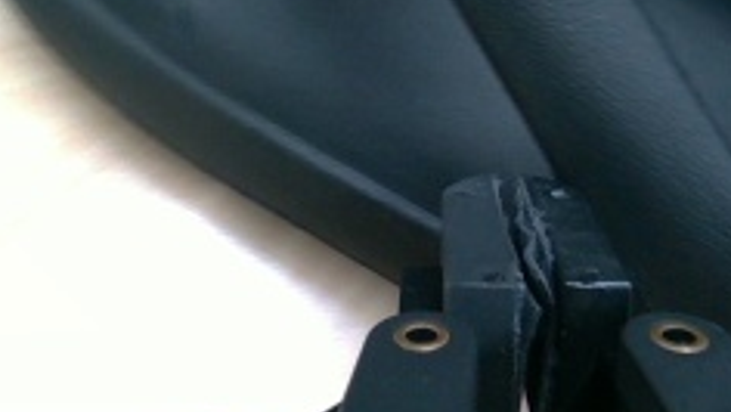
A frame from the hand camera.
[request] Estimate the real-world distance between the surface at (119, 187) and the surface at (202, 252). Use centimeters.
[reply] About 2.0 cm
[request] What distance separates the surface at (373, 258) from the surface at (156, 63) (centimeters)?
[reply] About 5.3 cm
[request] How far back from the lens is the surface at (466, 193) (centimeters)?
[reply] About 9.4 cm
